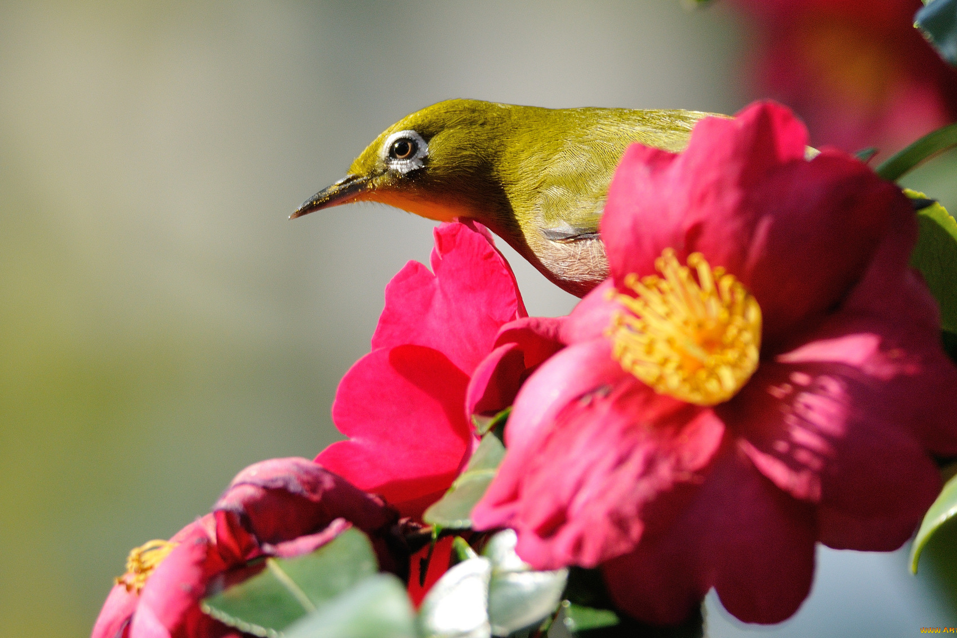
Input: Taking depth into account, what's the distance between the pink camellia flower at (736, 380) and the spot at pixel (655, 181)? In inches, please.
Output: Close to 1.1 in.
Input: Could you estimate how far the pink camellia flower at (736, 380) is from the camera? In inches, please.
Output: Looks like 6.5 in.
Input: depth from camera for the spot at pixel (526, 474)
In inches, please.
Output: Roughly 6.4 in.
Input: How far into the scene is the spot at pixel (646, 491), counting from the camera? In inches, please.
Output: 6.3 in or so.
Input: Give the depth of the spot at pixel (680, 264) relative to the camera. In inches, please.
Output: I'd estimate 6.7 in.
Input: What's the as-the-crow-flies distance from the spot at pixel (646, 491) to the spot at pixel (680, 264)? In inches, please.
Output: They're about 1.2 in apart.
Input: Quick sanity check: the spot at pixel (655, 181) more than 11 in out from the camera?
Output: No
